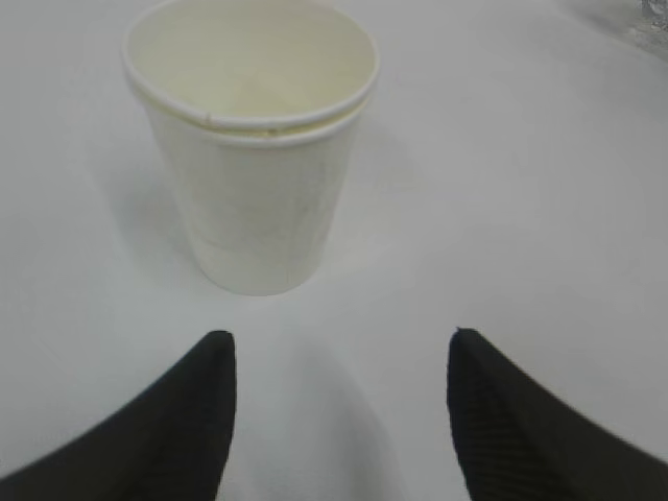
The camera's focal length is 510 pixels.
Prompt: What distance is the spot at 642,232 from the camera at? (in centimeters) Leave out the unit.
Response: 23.1

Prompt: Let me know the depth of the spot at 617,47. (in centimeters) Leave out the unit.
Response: 34.9

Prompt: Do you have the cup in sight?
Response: yep

